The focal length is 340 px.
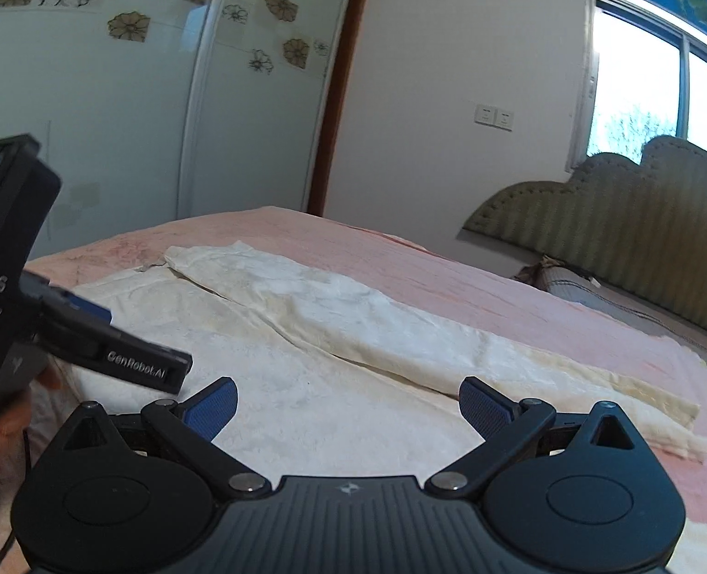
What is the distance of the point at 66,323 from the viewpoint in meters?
0.16

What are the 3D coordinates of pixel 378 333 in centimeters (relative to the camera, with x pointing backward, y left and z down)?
(-42.0, -3.1, 5.7)

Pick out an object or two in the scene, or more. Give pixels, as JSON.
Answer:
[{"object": "window", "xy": [652, 93]}]

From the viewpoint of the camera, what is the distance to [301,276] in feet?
1.78

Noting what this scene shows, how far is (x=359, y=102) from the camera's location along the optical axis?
5.268ft

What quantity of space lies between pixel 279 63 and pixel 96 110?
81.9 cm

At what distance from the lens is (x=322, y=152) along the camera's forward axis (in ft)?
5.61

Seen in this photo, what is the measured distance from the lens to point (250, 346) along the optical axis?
33.2cm

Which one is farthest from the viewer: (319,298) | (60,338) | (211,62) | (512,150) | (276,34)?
(512,150)

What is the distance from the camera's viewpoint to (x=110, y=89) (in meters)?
0.67

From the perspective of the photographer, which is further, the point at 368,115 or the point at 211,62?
the point at 368,115

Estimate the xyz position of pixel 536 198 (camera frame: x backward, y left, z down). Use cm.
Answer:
(-130.5, -78.2, -38.8)

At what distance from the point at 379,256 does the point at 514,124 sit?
1.12 m

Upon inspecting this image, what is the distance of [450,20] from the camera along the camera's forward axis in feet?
4.20

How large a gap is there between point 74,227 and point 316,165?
1252mm

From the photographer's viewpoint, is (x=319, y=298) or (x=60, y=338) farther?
(x=319, y=298)

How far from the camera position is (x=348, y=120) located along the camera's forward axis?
65.18 inches

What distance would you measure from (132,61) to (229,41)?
402 millimetres
